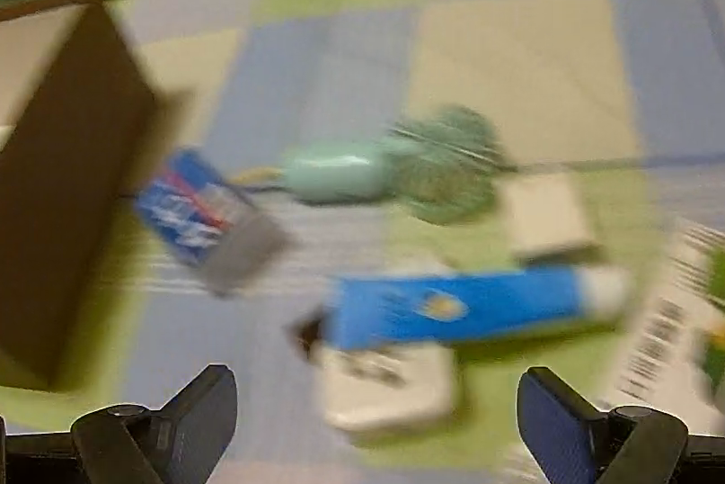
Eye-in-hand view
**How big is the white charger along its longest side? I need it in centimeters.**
Roughly 6.5 centimetres.

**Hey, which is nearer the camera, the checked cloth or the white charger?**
The white charger.

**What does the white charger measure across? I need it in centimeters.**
Roughly 4.0 centimetres.

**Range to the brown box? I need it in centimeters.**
Roughly 36.0 centimetres.

